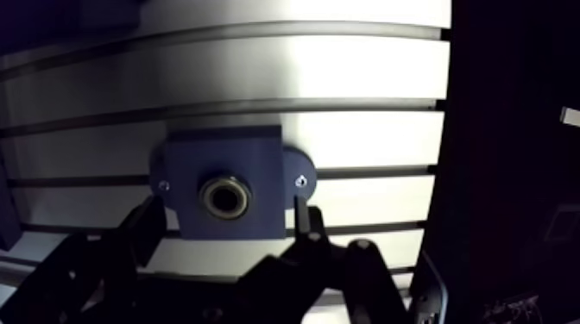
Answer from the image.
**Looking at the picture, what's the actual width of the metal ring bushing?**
3.2 cm

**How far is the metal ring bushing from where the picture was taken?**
20.8 cm

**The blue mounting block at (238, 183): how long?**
11.7 cm

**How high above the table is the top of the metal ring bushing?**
3.2 cm

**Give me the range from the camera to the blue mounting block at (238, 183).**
20.1 cm

